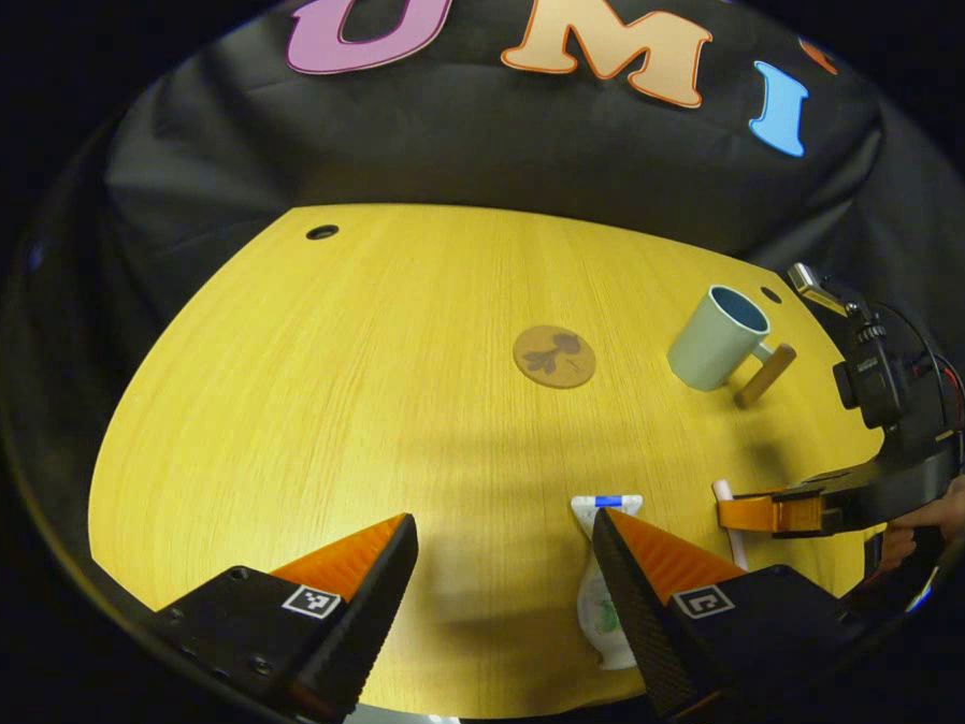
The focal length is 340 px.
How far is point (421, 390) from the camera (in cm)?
26.7
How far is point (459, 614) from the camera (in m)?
0.17
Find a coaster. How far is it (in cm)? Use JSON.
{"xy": [553, 355], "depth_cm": 31.0}
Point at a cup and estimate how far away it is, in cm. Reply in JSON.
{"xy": [720, 338], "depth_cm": 26.4}
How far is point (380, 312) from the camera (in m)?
0.32
